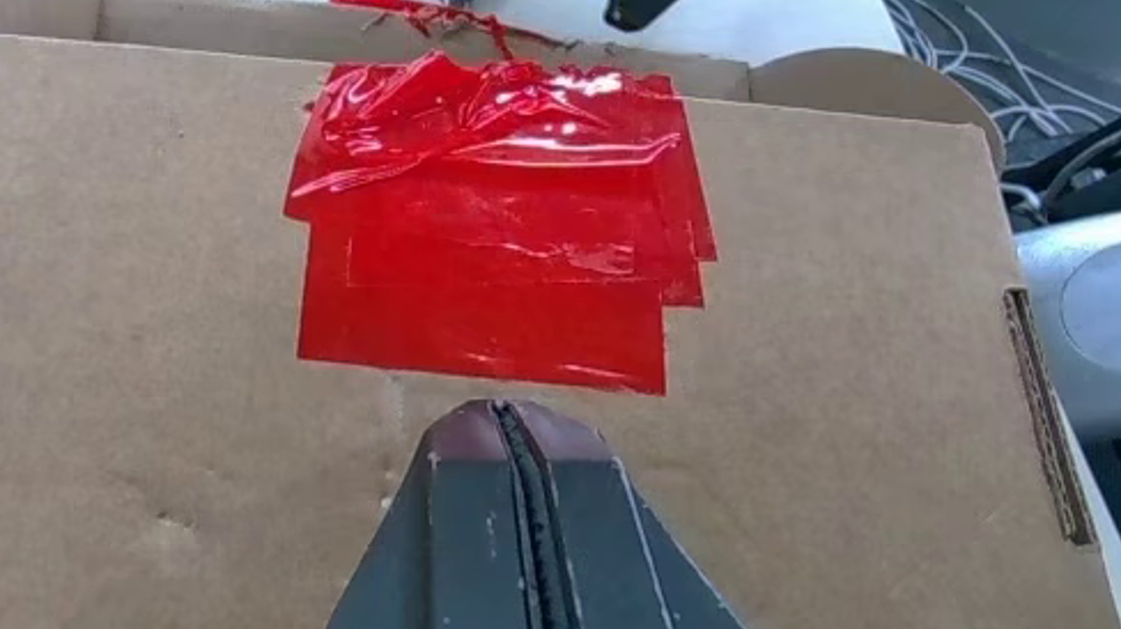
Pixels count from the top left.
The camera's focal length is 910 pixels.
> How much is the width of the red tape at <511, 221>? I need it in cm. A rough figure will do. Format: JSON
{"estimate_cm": 6}
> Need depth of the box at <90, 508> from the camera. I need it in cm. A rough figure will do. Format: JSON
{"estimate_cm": 10}
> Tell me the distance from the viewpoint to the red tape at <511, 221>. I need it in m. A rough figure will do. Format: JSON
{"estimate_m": 0.12}
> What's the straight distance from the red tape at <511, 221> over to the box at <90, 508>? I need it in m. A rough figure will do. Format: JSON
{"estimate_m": 0.06}
